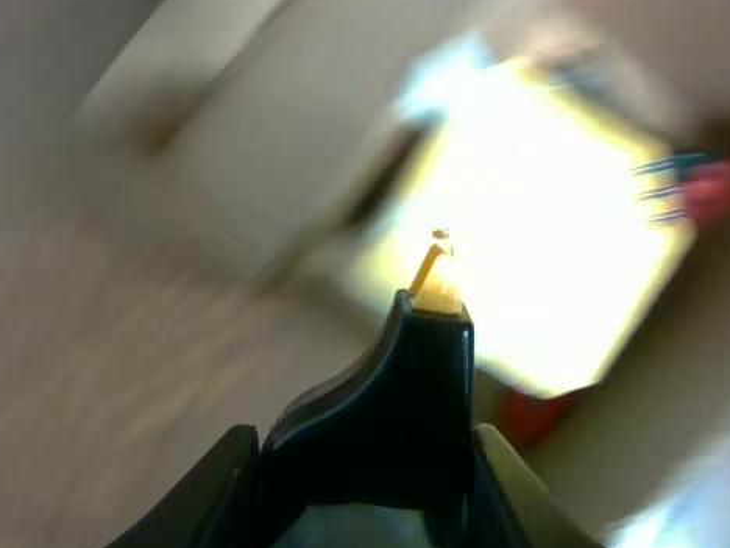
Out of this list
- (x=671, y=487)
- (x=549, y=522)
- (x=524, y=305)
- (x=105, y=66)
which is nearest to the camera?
(x=549, y=522)

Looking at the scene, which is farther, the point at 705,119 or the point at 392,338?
the point at 705,119

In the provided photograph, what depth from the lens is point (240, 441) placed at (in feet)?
0.279

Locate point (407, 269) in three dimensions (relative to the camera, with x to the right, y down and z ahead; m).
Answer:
(0.013, -0.001, 0.158)

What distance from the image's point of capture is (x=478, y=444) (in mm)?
86

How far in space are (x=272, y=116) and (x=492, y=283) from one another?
0.527 ft

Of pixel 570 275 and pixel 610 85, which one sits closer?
pixel 570 275

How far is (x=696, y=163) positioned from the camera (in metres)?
0.213

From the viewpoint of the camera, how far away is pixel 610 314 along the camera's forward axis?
0.490 feet

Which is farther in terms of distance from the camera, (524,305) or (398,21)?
(398,21)

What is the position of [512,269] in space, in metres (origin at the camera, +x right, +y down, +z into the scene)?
(0.045, -0.001, 0.155)

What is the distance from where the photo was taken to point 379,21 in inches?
10.23

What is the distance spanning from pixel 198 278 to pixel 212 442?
0.084m

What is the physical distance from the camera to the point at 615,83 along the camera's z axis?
0.250 meters

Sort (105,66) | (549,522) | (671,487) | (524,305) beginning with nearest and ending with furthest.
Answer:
(549,522) → (524,305) → (671,487) → (105,66)

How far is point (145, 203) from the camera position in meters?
0.262

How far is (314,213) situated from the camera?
258 millimetres

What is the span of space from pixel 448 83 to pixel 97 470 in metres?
0.252

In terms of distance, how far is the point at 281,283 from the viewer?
257 millimetres

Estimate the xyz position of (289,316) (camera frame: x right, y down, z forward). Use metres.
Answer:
(-0.039, 0.021, 0.256)

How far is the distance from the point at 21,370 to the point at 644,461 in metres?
0.321

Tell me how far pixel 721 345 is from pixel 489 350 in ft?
0.538

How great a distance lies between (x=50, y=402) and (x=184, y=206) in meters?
0.125
